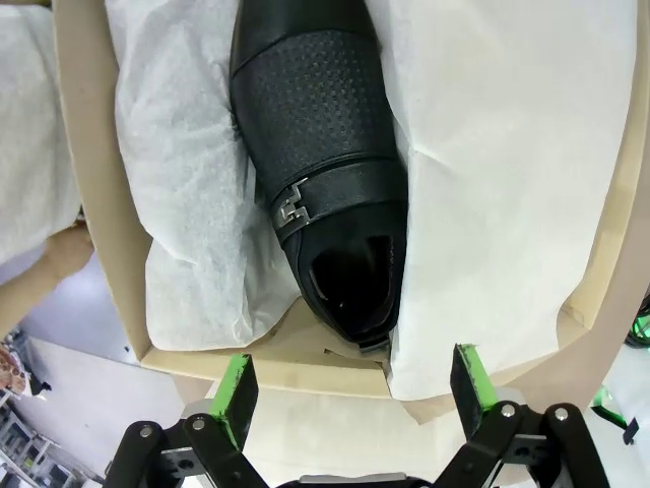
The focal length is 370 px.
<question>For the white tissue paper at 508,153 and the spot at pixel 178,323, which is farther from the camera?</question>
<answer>Between the white tissue paper at 508,153 and the spot at pixel 178,323, the greater distance from the camera belongs to the spot at pixel 178,323.</answer>
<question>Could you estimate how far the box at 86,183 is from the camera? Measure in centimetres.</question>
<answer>The distance from the camera to the box at 86,183 comes out to 21 cm.</answer>
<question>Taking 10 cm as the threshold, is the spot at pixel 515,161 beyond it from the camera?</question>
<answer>yes</answer>
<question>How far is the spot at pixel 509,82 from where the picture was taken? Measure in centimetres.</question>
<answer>In this image, the depth of the spot at pixel 509,82 is roughly 16 cm.</answer>
